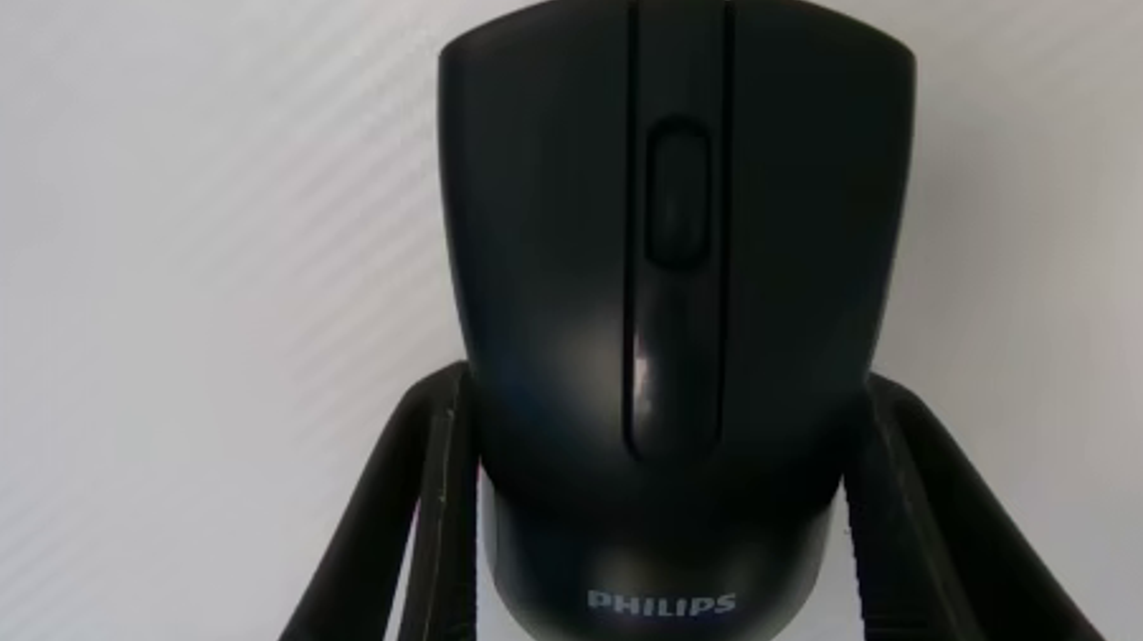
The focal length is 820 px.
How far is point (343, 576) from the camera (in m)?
0.088
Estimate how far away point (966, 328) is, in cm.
15.4
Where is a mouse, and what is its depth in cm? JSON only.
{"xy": [680, 115], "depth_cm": 9.1}
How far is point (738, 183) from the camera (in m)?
0.094
